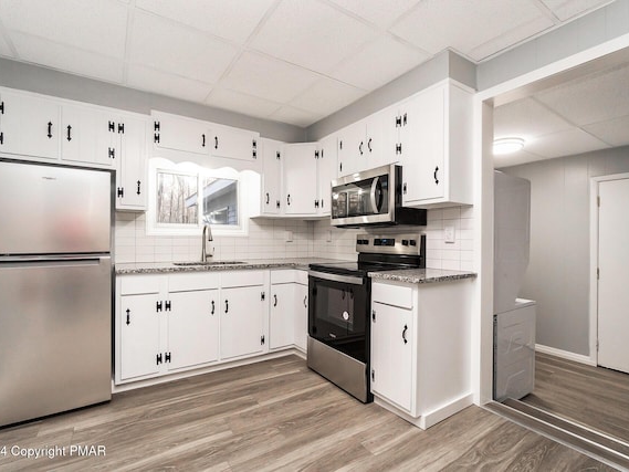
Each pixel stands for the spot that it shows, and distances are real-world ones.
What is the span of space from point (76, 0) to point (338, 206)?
2.23m

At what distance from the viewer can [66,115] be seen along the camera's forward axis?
2625mm

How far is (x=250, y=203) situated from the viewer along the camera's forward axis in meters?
3.78

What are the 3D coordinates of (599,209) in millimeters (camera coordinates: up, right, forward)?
(304, 3259, 3695)

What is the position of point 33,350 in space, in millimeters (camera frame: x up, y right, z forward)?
(-730, -1784, 2124)

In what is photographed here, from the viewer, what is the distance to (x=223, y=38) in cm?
220

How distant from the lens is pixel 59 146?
2592 mm

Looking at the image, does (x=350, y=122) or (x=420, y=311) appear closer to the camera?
(x=420, y=311)

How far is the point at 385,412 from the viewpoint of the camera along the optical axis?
88.6 inches

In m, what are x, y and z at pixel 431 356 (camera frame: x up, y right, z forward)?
(-0.79, 0.77, 2.15)

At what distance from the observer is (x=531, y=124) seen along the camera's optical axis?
3098 mm

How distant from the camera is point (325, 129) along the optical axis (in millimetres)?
3650

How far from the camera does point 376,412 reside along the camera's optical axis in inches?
88.6

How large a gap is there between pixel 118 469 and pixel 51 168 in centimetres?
185

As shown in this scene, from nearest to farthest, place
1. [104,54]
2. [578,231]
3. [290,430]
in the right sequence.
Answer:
[290,430]
[104,54]
[578,231]

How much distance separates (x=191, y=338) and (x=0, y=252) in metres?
1.40

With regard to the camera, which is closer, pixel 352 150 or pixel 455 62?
pixel 455 62

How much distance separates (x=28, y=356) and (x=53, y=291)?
1.38 feet

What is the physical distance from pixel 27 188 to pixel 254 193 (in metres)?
1.98

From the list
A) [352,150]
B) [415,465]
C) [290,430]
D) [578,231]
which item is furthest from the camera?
[578,231]

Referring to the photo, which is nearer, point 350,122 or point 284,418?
point 284,418

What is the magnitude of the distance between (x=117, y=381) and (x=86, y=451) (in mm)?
712

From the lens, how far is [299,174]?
12.1ft
